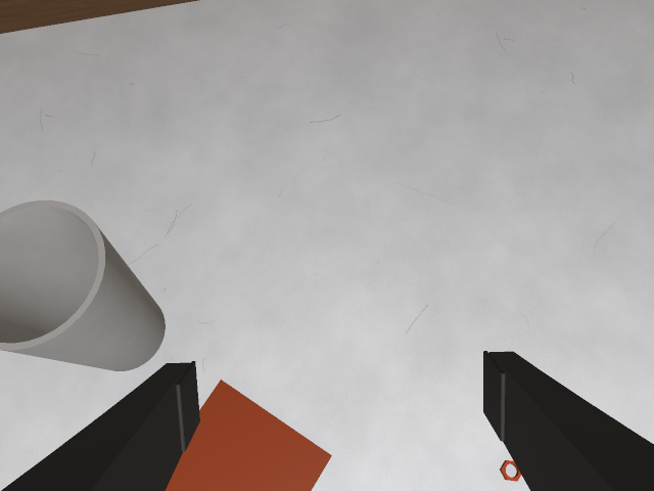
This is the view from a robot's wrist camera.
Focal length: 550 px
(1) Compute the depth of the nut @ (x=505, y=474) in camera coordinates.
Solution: About 29 cm from the camera.
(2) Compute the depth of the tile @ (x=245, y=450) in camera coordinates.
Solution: About 31 cm from the camera.
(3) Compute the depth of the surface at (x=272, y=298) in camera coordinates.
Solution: About 34 cm from the camera.
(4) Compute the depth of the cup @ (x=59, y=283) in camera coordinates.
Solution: About 31 cm from the camera.
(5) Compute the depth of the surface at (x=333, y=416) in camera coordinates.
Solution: About 31 cm from the camera.
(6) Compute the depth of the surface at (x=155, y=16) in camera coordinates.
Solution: About 44 cm from the camera.
